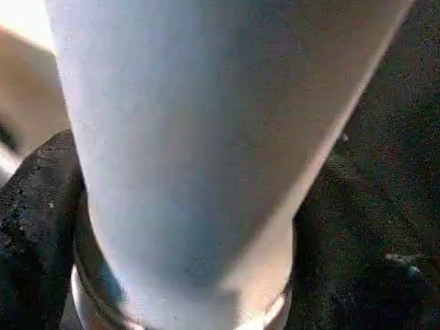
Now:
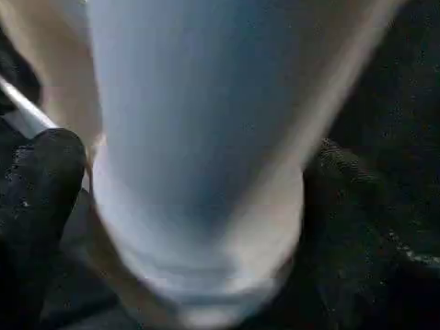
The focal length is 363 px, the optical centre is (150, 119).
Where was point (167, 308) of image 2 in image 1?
out of view
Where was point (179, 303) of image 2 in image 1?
out of view
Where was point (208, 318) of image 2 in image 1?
out of view
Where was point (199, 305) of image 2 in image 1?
out of view
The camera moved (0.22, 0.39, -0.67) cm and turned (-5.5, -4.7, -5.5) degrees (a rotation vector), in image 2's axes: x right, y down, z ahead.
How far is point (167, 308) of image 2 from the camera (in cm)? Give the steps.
Match in image 1: out of view, so can't triangulate
Estimated depth ≈ 8.0 cm
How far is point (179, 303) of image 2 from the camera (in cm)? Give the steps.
Match in image 1: out of view, so can't triangulate
Estimated depth ≈ 7.9 cm
